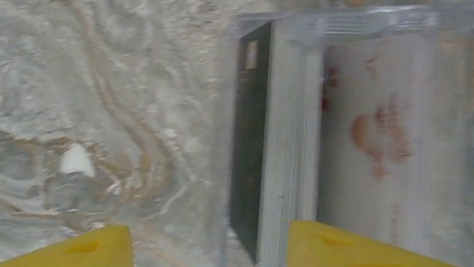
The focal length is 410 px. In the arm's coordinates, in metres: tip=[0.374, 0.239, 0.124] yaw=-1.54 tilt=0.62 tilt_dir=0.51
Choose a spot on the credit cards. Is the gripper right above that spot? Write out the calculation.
Credit cards: at (272, 150)
Where the gripper would land: (255, 204)
Offset right in the image ≈ 0.008 m
Offset up in the image ≈ 0.019 m
Image right, in the arm's axes = (cos(yaw), sin(yaw)) = (cos(-1.54), sin(-1.54)) = (0.031, -1.000)
Image up, in the arm's axes = (-sin(yaw), cos(yaw)) = (1.000, 0.031)
Move = offset right · image right + offset up · image up = 0.008 · (0.031, -1.000) + 0.019 · (1.000, 0.031) = (0.019, -0.007) m
Goal = tip + move = (0.374, 0.239) + (0.019, -0.007) = (0.393, 0.232) m
Length of the move = √(0.019² + (-0.007)²) = 0.02025 m
Lined up (within 0.02 m)? 0.02025 ≥ 0.02, so no
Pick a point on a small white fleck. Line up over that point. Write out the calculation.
Small white fleck: at (75, 160)
Where the gripper would land: (255, 204)
Offset right in the image ≈ -0.111 m
Offset up in the image ≈ 0.009 m
Image right, in the arm's axes = (cos(yaw), sin(yaw)) = (cos(-1.54), sin(-1.54)) = (0.031, -1.000)
Image up, in the arm's axes = (-sin(yaw), cos(yaw)) = (1.000, 0.031)
Move = offset right · image right + offset up · image up = -0.111 · (0.031, -1.000) + 0.009 · (1.000, 0.031) = (0.006, 0.111) m
Goal = tip + move = (0.374, 0.239) + (0.006, 0.111) = (0.380, 0.350) m
Length of the move = √(0.006² + 0.111²) = 0.111 m
Lined up before moving (within 0.02 m)? 0.111 ≥ 0.02, so no
